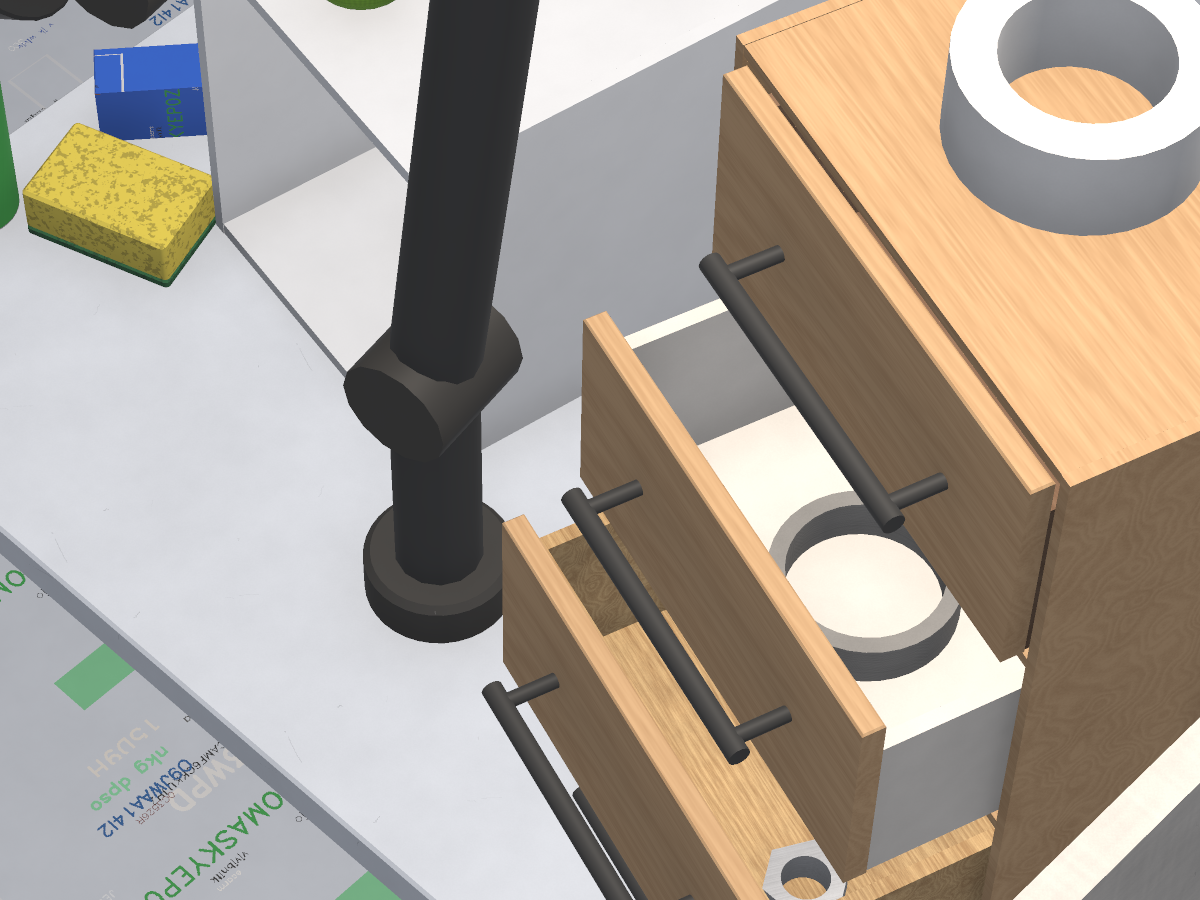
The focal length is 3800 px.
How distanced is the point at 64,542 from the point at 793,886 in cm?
51.7

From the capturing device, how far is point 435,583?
2085mm

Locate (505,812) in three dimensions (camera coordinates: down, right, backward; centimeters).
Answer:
(19.5, -5.1, -204.0)

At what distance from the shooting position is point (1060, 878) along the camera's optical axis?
5.070ft

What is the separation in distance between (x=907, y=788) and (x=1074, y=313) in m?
0.237

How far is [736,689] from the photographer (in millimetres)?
1737

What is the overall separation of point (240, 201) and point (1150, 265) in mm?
822

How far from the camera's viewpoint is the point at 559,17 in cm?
204.0

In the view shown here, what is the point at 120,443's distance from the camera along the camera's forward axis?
218.4 cm

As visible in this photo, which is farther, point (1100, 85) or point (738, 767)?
point (738, 767)

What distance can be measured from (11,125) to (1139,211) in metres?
1.793

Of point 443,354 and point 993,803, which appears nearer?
point 993,803

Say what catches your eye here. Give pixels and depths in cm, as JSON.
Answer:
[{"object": "sponge", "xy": [120, 204], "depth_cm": 224.2}]

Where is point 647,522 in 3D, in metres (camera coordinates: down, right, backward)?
(0.034, 0.022, -1.765)

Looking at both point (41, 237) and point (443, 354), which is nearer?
point (443, 354)

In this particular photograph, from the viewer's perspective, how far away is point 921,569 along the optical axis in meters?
1.805

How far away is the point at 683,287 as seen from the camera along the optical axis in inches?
86.43

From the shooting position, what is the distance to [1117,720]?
5.549 feet
